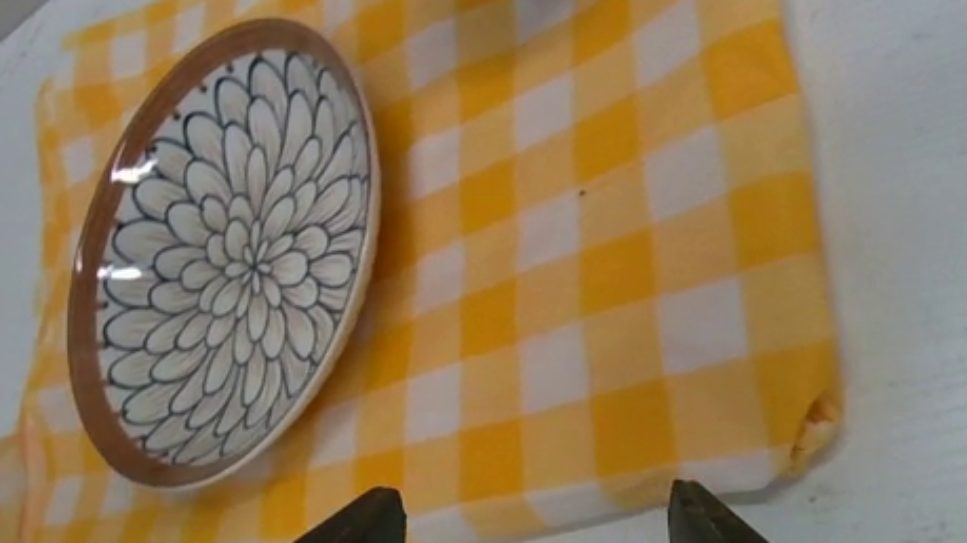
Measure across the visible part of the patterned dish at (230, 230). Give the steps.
Real size ≈ 20.1 cm
Edges: (148, 485), (302, 25)
Size in pixels = √((302 − 148)² + (485 − 25)²) = 485 px
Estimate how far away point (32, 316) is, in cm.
50.9
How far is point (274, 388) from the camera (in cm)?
34.9
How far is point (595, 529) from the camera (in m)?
0.268
